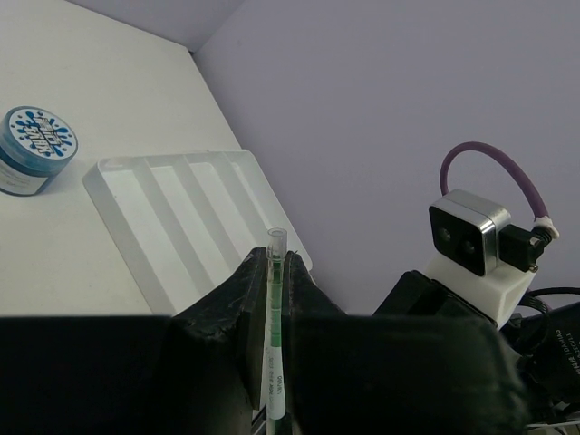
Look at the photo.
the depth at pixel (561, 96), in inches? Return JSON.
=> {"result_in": 22.4}
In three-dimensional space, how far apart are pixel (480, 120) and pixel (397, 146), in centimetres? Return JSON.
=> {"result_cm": 14.8}
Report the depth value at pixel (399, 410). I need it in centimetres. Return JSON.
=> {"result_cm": 2.9}
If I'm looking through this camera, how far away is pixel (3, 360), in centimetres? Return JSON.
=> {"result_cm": 3.1}
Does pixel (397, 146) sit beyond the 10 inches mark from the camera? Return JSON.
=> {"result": true}
